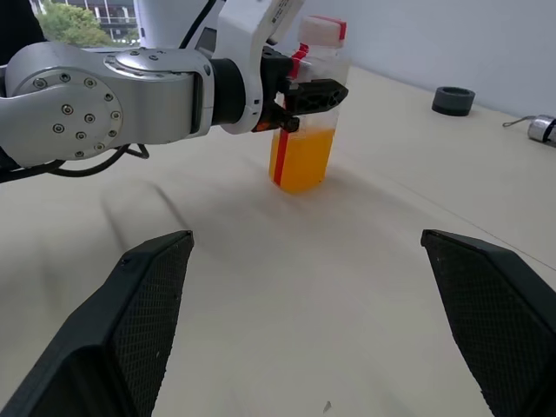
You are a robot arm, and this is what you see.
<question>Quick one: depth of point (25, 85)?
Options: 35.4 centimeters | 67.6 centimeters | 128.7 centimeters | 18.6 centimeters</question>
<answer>18.6 centimeters</answer>
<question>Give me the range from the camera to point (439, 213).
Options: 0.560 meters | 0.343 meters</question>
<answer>0.343 meters</answer>
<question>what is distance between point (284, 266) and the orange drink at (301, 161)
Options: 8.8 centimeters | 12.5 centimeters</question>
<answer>12.5 centimeters</answer>
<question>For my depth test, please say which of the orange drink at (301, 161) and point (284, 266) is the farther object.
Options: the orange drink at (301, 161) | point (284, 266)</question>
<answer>the orange drink at (301, 161)</answer>
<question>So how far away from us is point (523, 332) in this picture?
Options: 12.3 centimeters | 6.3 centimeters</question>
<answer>6.3 centimeters</answer>
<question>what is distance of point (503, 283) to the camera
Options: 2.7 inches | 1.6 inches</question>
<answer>2.7 inches</answer>
